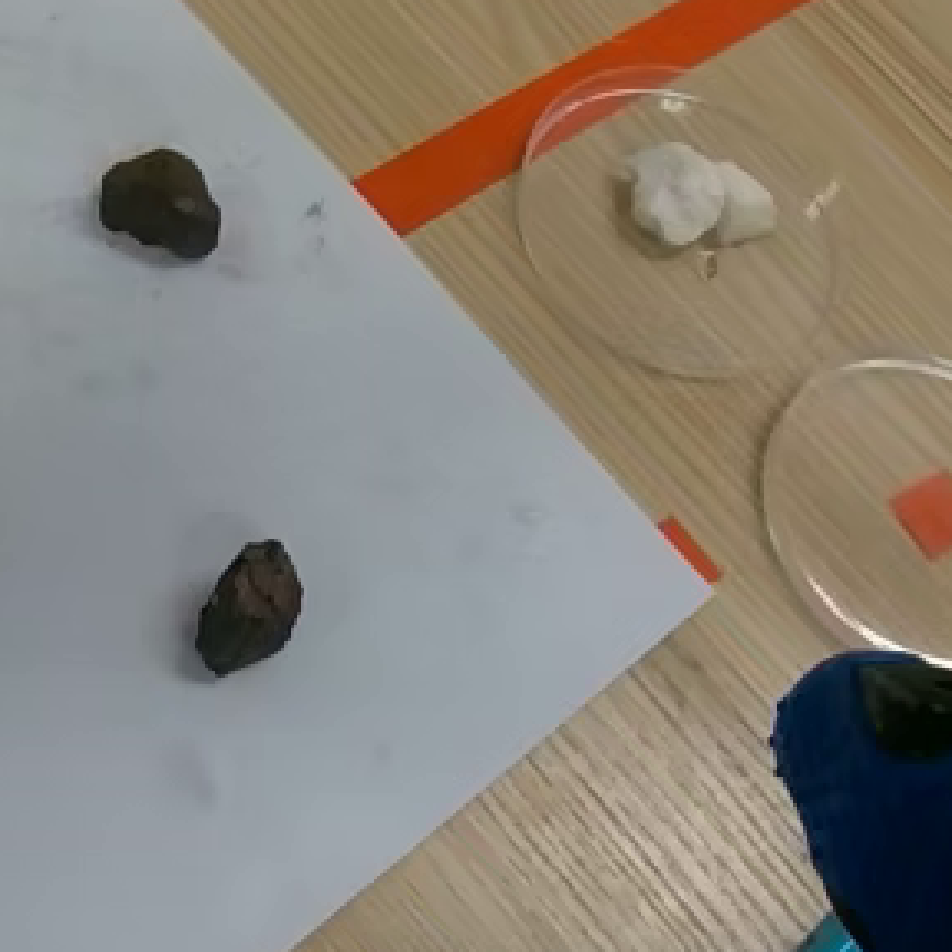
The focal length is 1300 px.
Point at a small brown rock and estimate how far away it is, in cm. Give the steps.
Pixel: (153, 199)
Endpoints: (104, 176), (219, 218)
Span in the image = sqrt((219 - 104)**2 + (218 - 176)**2) = 122 px
Real span ~ 2.8 cm
Depth = focal length * real span / span in the image = 1300 * 2.8 / 122 = 29.8 cm
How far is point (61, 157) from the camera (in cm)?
30.6
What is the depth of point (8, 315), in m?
0.29
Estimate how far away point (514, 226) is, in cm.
32.7
